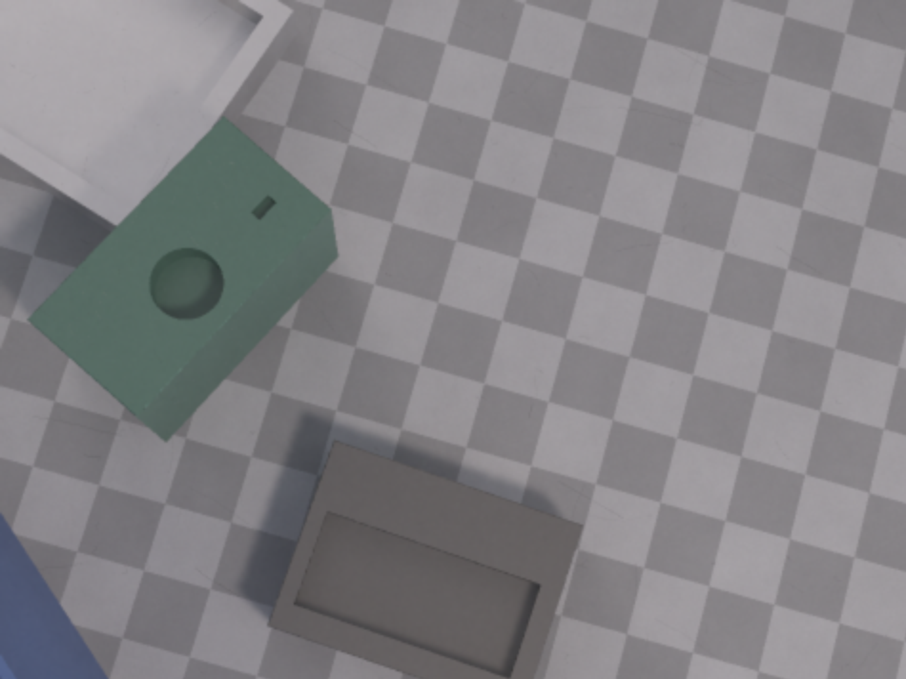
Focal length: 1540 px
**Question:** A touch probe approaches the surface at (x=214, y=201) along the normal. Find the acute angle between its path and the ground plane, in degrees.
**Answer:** 90

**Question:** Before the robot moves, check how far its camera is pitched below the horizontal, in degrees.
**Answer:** 79

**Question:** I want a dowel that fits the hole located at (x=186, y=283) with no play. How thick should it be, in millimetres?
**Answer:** 25

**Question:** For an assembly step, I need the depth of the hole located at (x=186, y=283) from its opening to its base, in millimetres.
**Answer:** 12

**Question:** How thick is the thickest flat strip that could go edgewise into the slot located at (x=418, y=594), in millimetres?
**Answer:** 34

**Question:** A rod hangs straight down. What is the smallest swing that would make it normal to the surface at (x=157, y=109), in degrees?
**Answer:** 0

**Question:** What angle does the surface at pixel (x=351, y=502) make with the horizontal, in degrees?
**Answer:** 0

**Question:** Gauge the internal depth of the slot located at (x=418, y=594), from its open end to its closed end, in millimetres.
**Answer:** 7

